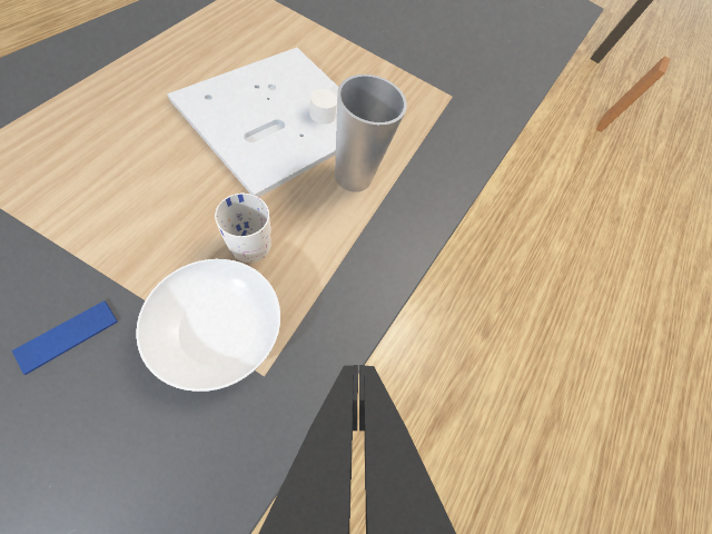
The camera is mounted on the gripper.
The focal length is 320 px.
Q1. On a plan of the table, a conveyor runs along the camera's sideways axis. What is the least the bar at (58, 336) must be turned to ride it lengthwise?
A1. 40 degrees.

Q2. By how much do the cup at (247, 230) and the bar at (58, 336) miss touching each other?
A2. 11.8cm.

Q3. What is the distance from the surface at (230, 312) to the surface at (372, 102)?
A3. 26.2cm.

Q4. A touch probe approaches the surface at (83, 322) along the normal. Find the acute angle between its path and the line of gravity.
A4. 0 degrees.

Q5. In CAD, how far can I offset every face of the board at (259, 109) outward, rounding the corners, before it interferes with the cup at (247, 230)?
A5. 3.8cm.

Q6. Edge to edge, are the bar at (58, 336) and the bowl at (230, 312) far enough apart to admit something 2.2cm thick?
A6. Yes.

